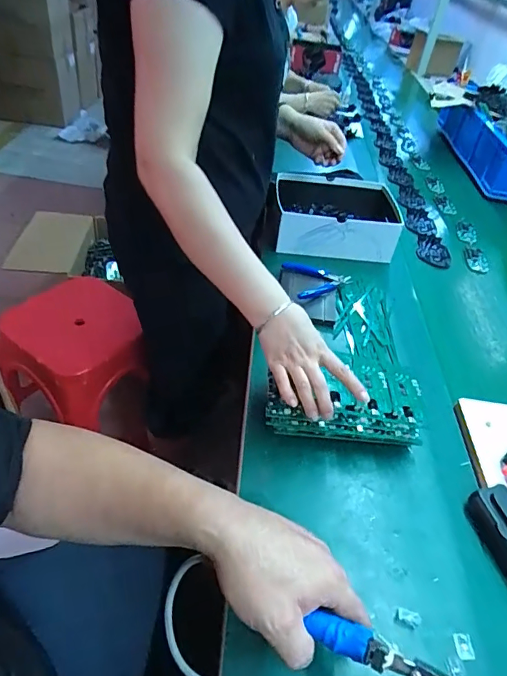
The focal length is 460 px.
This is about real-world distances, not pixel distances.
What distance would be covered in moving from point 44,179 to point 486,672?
2810 millimetres

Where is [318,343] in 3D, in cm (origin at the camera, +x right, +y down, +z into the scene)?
(7.9, 0.7, 56.4)

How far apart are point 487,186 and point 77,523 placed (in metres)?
1.313

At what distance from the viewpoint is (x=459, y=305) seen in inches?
34.78

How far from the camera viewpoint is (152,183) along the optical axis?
22.45 inches

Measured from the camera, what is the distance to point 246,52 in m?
0.585

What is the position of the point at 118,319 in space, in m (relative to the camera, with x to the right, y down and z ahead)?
(-0.322, -0.044, 1.100)

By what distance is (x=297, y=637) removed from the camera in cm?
33.1

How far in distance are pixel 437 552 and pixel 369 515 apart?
78 mm

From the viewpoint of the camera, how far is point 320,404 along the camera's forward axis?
1.804ft

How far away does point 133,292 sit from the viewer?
111.1cm

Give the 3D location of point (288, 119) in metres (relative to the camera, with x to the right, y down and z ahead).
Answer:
(0.065, -0.404, 0.851)

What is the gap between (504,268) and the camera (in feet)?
4.055

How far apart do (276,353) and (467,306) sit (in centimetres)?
50.5

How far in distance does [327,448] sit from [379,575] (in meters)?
0.161

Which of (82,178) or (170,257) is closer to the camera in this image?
(170,257)

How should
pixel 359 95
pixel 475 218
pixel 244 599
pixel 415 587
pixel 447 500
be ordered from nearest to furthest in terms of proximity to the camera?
pixel 244 599, pixel 415 587, pixel 447 500, pixel 475 218, pixel 359 95

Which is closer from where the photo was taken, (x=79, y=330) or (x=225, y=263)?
(x=225, y=263)

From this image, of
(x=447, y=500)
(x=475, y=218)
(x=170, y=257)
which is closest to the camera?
(x=447, y=500)

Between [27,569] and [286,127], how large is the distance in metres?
0.809

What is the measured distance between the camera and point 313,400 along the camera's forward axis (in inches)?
21.97

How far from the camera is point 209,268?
0.583 meters

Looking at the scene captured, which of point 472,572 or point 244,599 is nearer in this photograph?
point 244,599
